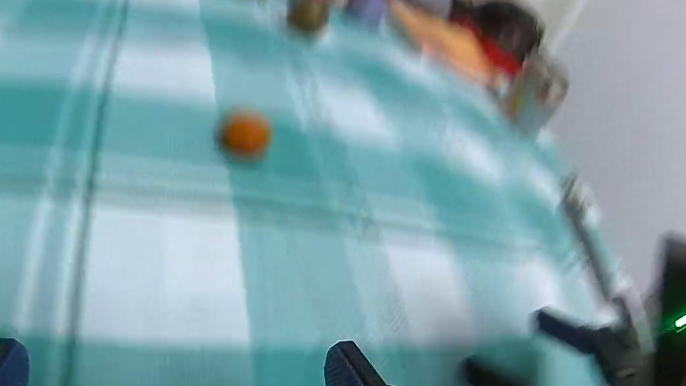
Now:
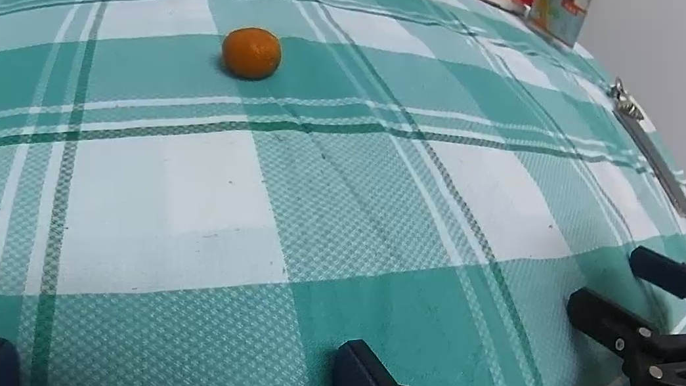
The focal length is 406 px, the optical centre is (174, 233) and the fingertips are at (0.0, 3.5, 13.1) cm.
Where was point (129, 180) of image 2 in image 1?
[135, 241]
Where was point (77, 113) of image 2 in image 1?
[93, 166]
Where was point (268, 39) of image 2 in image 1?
[260, 122]
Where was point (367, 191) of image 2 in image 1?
[319, 274]
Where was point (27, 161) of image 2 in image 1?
[49, 209]
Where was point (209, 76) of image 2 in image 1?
[206, 150]
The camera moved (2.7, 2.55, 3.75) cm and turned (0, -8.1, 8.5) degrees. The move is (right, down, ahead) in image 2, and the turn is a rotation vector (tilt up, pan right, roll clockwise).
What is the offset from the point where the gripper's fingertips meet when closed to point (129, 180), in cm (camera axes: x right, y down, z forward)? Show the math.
In image 1: (135, 241)
Lens distortion: small
Without the rotation = (135, 241) rotated by (0, 8.1, -8.5) degrees = (194, 242)
Disparity in x = 194 - 129 = 65 px
Pixels from centre = 194 - 174 = 20 px
Depth = (focal length · move right - pixels from centre · move ahead) / disparity = (406 · 2.7 - 20 · 3.75) / 65 = (1096.2 - 75) / 65 = 1021.2 / 65 = 15.7 cm
Right of the camera = (x - centre x) · depth / focal length = (129 - 174) · 15.7 / 406 = -1.7 cm
Down from the camera = (y - centre y) · depth / focal length = (180 - 233) · 15.7 / 406 = -2.0 cm
From the fingertips = (right, down, depth) - fingertips = (-1.7, -2.0, 15.7) - (0.0, 3.5, 13.1) = (-1.7, -5.5, 2.6) cm
Would closing now pinch that exact spot? no
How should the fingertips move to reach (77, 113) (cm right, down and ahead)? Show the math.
In image 1: (93, 166)
Lens distortion: small
Without the rotation = (93, 166) rotated by (0, 8.1, -8.5) degrees = (142, 176)
Disparity in x = 142 - 77 = 65 px
Pixels from centre = 142 - 174 = -32 px
Depth = (focal length · move right - pixels from centre · move ahead) / disparity = (406 · 2.7 - (-32) · 3.75) / 65 = (1096.2 - (-120)) / 65 = 1216.2 / 65 = 18.7 cm
Right of the camera ≈ -4.7 cm
Down from the camera ≈ -5.8 cm
From the fingertips = (right, down, depth) - fingertips = (-4.7, -5.8, 18.7) - (0.0, 3.5, 13.1) = (-4.7, -9.3, 5.6) cm
Would closing now pinch that exact spot? no
